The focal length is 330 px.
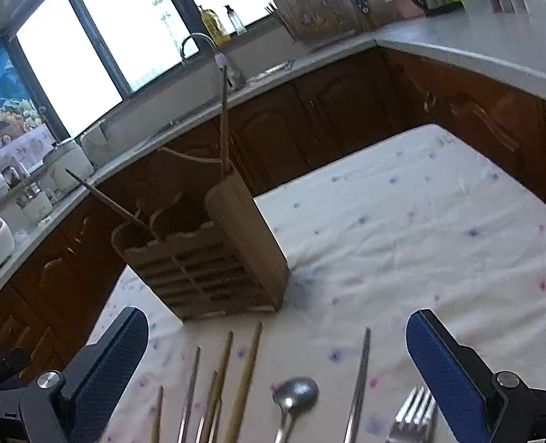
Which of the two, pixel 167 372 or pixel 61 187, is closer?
pixel 167 372

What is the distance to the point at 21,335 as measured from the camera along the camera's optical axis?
858 millimetres

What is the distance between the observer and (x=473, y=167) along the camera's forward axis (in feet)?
1.152

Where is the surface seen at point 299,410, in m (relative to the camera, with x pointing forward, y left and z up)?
(0.222, -0.020, -0.145)

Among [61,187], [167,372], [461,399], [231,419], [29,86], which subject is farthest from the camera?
[29,86]

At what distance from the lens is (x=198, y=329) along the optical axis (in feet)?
1.181

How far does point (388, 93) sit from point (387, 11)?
57.0 centimetres

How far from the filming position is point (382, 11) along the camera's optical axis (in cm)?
129.8

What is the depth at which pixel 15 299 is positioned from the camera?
0.893m

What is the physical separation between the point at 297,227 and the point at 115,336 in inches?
14.09

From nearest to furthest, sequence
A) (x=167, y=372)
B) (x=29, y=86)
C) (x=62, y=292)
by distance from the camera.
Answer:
1. (x=167, y=372)
2. (x=62, y=292)
3. (x=29, y=86)

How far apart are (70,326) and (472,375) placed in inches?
54.52

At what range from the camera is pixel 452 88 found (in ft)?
1.840

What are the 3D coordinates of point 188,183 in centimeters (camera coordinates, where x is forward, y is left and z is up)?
(33.6, 8.9, 4.0)

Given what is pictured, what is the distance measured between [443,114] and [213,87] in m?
1.368

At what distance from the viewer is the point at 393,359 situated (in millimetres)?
221

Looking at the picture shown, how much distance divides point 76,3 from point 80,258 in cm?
175.0

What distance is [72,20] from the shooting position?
1.644 meters

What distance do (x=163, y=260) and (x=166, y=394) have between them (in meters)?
0.141

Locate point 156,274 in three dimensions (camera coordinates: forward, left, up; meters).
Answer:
(0.342, 0.128, -0.059)

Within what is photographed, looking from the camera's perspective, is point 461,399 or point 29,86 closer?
point 461,399

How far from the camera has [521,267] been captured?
0.707ft

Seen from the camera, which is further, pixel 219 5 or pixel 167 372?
pixel 219 5
